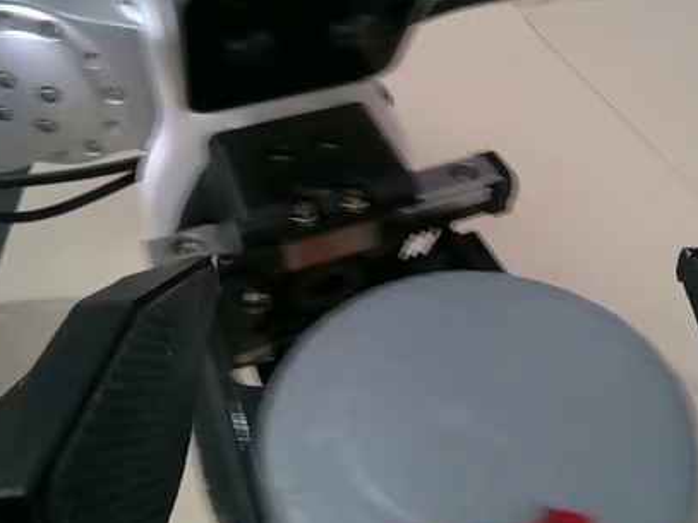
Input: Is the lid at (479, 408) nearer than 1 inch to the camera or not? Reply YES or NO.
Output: NO.
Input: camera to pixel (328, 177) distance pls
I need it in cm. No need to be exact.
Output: Approximately 13 centimetres.
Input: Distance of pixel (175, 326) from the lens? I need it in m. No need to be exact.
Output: Approximately 0.08 metres.
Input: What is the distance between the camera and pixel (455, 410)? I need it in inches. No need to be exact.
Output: Approximately 3 inches.
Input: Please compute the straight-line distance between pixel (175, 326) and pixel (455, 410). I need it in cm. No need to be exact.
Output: Approximately 3 centimetres.
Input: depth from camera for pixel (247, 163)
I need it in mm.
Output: Approximately 134 millimetres.
